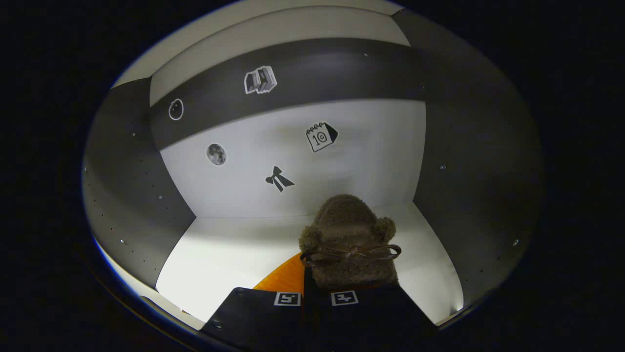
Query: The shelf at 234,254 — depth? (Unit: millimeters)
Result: 204 millimeters from the camera.
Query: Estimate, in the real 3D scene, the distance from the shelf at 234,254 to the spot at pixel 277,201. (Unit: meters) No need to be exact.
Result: 0.13 meters
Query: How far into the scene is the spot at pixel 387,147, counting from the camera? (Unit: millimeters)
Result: Roughly 214 millimeters from the viewpoint.
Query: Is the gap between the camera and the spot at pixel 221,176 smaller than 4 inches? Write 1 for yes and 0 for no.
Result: 0
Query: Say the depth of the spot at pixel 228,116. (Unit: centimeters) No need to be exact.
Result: It's about 19 centimeters away.
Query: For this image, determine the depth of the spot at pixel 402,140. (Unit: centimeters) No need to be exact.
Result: I'd estimate 20 centimeters.
